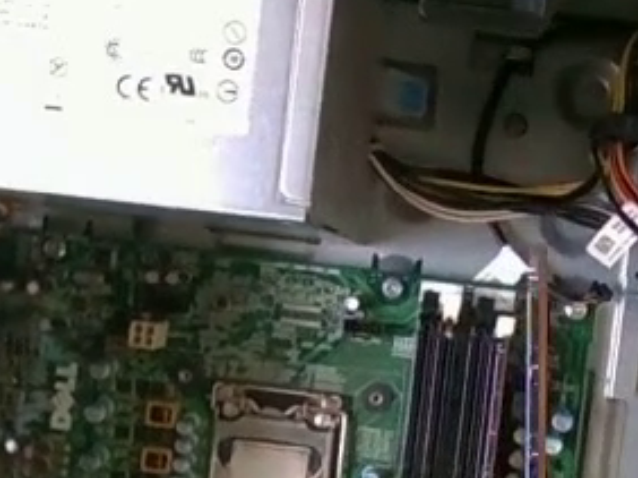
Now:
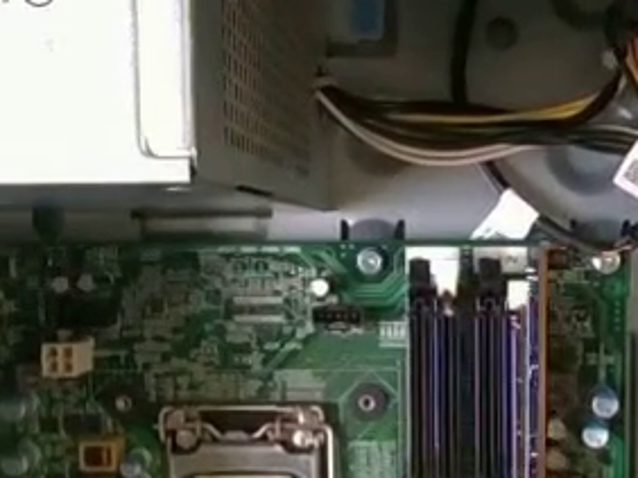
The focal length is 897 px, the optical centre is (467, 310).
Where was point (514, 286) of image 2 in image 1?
[502, 321]
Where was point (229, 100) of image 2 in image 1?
[327, 169]
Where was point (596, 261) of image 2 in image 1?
[568, 309]
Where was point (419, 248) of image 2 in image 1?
[432, 282]
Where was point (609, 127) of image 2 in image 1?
[590, 207]
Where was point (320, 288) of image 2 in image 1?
[351, 304]
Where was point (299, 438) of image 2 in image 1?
[320, 419]
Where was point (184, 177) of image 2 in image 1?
[300, 218]
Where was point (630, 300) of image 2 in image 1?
[591, 343]
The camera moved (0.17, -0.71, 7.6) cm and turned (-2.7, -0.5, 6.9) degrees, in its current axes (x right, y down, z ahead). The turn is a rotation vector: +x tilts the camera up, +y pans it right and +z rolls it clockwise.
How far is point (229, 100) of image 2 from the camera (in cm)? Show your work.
Same point in image 1: (327, 169)
Lens distortion: small
Corrected for the turn = (327, 169) rotated by (2.7, 0.5, -6.9) degrees = (315, 143)
Parallax in x = 315 - 229 = 86 px
Pixels from centre = 315 - 467 = -152 px
Depth = (focal length * move right - pixels from centre * move ahead) / parallax = (897 * 0.17 - (-152) * 7.6) / 86 = (152.49 - (-1155.2)) / 86 = 1307.69 / 86 = 15.2 cm
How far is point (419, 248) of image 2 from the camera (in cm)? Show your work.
Same point in image 1: (432, 282)
Lens distortion: small
Corrected for the turn = (432, 282) rotated by (2.7, 0.5, -6.9) degrees = (434, 244)
Parallax in x = 434 - 419 = 15 px
Pixels from centre = 434 - 467 = -33 px
Depth = (focal length * move right - pixels from centre * move ahead) / parallax = (897 * 0.17 - (-33) * 7.6) / 15 = (152.49 - (-250.8)) / 15 = 403.29 / 15 = 26.9 cm
